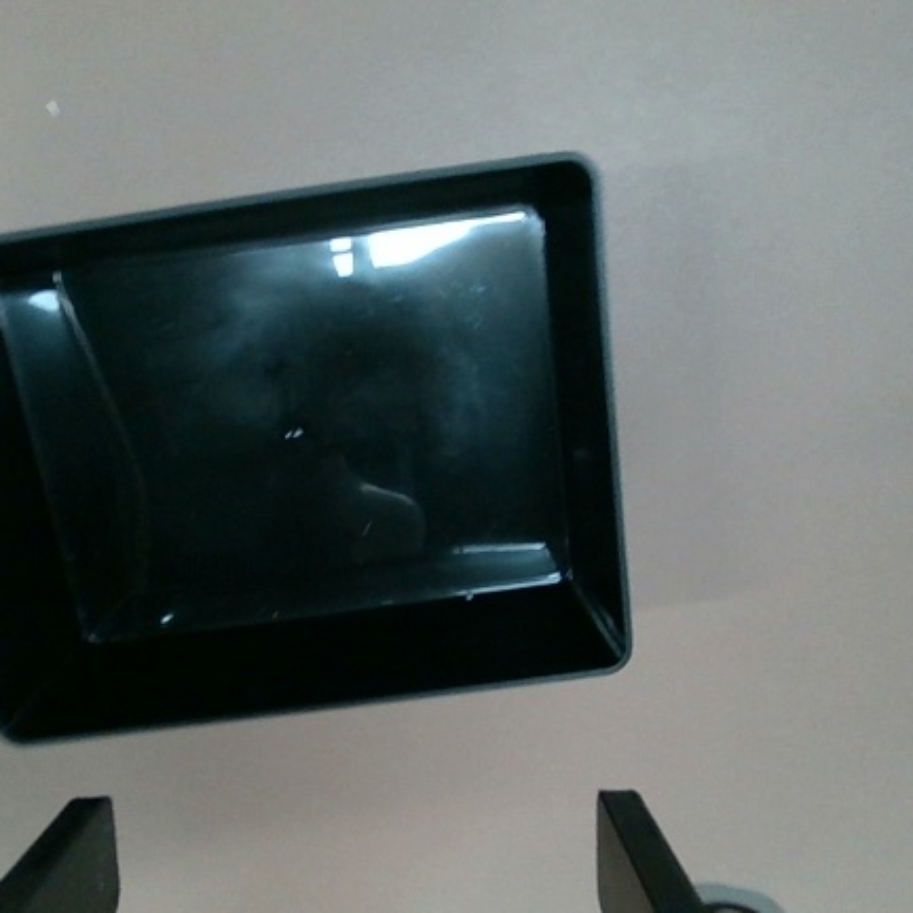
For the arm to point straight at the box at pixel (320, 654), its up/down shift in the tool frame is 2 in down.
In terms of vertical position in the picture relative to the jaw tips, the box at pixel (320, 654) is further up.
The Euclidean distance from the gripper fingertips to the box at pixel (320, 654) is 12 in.
